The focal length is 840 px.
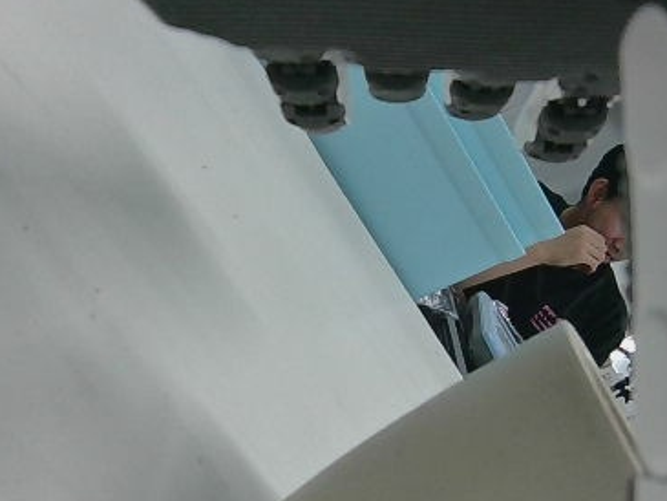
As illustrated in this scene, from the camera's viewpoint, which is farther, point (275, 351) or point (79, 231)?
point (275, 351)

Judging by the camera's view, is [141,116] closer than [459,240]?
Yes

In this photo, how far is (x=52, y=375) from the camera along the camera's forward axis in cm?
19.6

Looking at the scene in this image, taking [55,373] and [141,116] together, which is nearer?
[55,373]

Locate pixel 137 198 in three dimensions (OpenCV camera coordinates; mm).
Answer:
(-64, -17, 286)

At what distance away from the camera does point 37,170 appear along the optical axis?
238 millimetres

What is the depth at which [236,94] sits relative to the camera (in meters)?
0.466

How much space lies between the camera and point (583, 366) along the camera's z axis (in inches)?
6.77

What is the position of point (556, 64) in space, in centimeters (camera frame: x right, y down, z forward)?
(2.4, -2.0, 9.1)

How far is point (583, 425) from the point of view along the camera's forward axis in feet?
0.535

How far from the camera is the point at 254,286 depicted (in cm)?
33.9

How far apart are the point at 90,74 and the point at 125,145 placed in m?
0.028

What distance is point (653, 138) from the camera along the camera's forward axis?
75 mm

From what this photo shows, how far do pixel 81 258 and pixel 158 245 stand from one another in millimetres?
47

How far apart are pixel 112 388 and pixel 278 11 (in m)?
0.149

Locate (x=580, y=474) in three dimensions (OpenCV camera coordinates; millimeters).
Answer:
(48, 44, 161)

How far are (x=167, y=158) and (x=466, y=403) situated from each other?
18.2 cm

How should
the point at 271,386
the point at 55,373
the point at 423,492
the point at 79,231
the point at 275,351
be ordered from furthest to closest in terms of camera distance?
the point at 275,351 → the point at 271,386 → the point at 79,231 → the point at 55,373 → the point at 423,492

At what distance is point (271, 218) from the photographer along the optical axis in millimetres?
406

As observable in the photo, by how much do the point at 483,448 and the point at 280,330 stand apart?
175 mm

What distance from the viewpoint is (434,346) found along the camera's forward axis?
60.1 centimetres

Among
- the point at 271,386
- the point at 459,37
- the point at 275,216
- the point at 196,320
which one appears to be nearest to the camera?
the point at 459,37

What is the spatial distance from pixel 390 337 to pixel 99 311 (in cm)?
28.8
